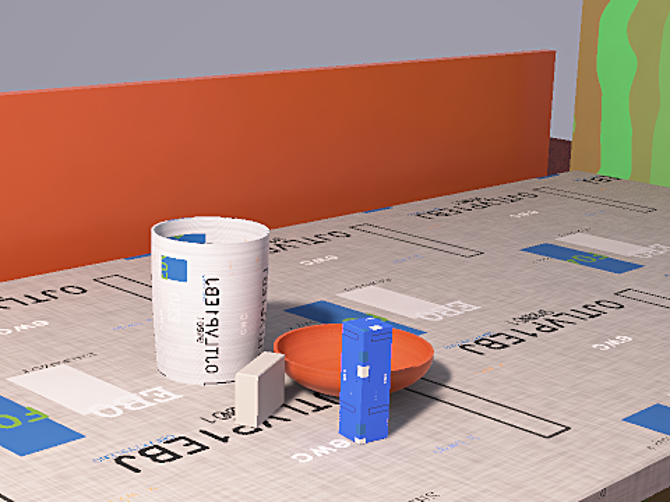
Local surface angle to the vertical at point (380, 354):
0 deg
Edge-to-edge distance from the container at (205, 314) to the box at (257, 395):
4 centimetres
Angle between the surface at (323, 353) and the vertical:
54 deg
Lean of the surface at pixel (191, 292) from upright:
1 deg
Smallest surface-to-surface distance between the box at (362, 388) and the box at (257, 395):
6 centimetres
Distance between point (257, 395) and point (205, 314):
10 centimetres
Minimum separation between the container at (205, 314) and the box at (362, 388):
13 centimetres
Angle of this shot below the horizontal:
14 deg
